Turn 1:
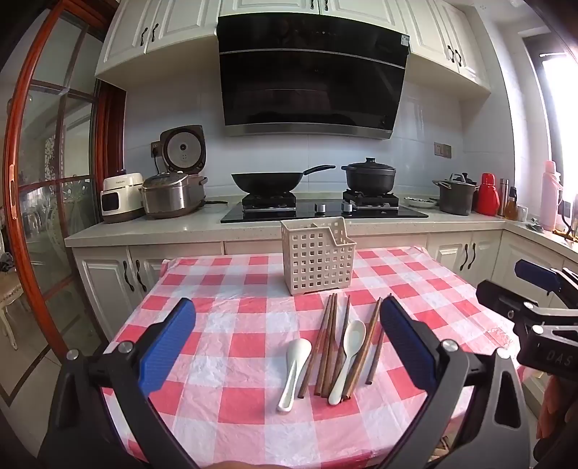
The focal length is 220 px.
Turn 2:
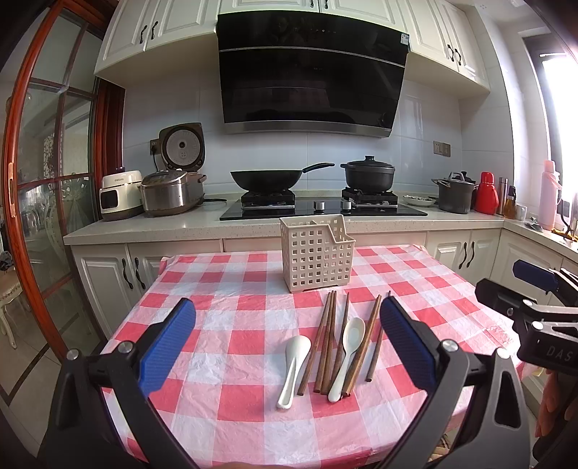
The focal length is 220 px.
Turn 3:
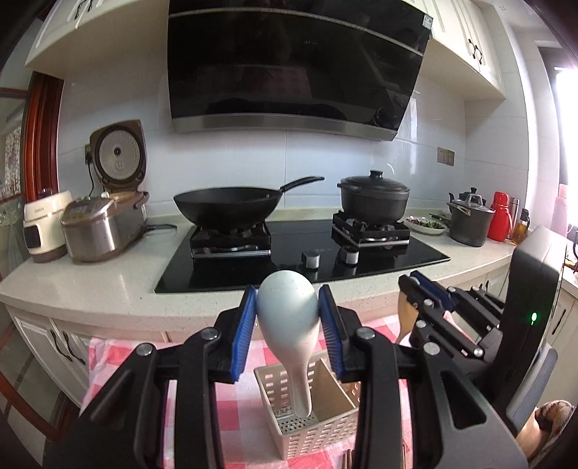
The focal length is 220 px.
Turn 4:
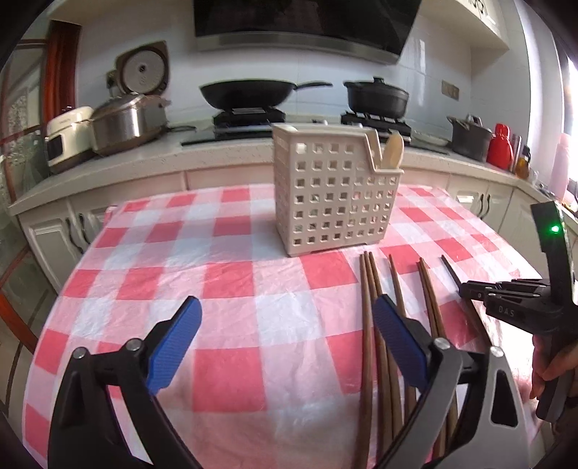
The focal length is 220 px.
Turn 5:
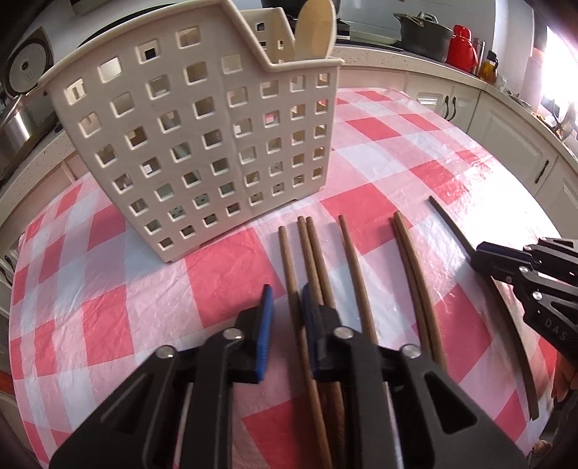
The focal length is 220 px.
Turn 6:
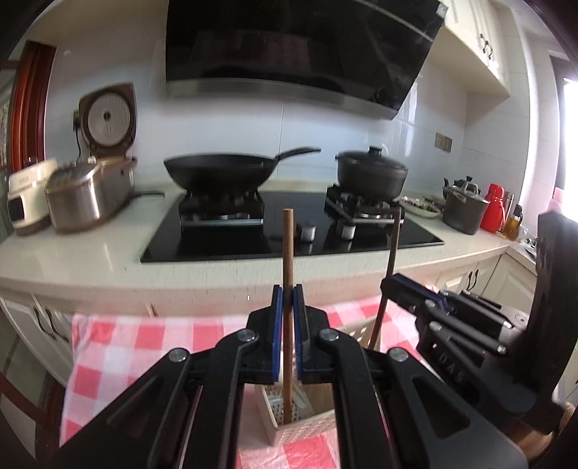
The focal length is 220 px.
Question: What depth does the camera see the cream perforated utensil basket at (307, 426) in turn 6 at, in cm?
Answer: The cream perforated utensil basket at (307, 426) in turn 6 sits about 14.9 cm away.

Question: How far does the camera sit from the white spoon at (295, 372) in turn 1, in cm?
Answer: Roughly 26.6 cm from the viewpoint.

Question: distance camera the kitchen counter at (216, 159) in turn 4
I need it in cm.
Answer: 41.2 cm or so.

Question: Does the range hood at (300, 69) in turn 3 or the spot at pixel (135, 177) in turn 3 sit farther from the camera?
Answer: The spot at pixel (135, 177) in turn 3, by depth.

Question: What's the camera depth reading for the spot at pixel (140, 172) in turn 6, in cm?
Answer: Approximately 73.3 cm.

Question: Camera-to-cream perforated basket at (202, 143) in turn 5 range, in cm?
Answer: Approximately 9.9 cm.

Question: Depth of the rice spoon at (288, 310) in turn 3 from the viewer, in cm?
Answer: 10.9 cm or so.

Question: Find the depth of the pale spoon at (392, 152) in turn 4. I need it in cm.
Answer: 23.7 cm, roughly.

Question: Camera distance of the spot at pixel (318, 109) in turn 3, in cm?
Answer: Close to 71.6 cm.

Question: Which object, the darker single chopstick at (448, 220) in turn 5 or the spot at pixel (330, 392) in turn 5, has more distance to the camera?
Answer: That's the darker single chopstick at (448, 220) in turn 5.

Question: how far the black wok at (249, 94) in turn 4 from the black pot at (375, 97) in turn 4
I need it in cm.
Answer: ~40.7 cm

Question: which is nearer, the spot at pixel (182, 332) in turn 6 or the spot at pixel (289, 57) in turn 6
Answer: It looks like the spot at pixel (182, 332) in turn 6 is nearer.

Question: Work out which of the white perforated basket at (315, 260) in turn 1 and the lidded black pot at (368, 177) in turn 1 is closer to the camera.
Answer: I'd say the white perforated basket.

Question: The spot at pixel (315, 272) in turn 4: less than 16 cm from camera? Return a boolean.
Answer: false

